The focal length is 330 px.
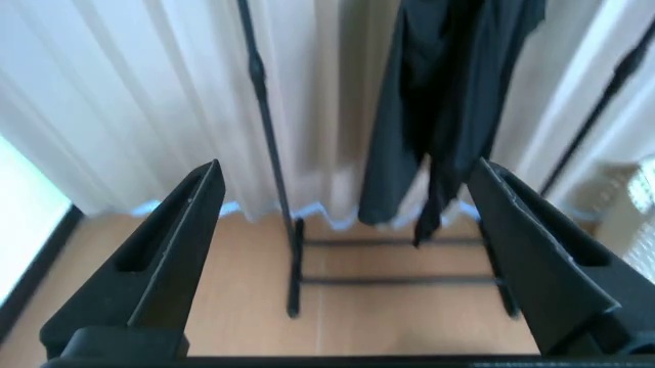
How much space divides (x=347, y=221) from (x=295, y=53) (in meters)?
0.749

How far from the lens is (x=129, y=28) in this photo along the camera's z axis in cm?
95.8

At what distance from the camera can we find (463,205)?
1.402 metres

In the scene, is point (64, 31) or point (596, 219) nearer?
point (64, 31)

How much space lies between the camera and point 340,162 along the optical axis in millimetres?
1203

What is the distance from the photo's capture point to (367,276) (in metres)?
1.273

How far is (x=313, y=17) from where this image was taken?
899 mm

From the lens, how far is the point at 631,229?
107.5cm

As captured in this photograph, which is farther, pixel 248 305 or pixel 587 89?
pixel 248 305

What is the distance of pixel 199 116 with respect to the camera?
3.850ft

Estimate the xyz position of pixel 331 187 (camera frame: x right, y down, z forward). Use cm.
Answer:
(2.6, 1.1, 130.0)

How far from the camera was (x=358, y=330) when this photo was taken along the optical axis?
1.140 metres

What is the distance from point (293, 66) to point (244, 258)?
79.2 cm

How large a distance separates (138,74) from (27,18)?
11.57 inches

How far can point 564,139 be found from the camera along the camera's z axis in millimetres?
1054

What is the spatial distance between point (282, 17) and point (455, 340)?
1.140 m

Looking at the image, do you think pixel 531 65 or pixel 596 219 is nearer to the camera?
pixel 531 65

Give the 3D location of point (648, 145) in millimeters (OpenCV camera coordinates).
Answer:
(1019, -123, 1036)

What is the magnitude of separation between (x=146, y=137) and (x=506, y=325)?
1.463m

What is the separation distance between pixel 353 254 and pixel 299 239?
23.3 cm

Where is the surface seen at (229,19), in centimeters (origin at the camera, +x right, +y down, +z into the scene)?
(-25.7, -44.8, 89.6)
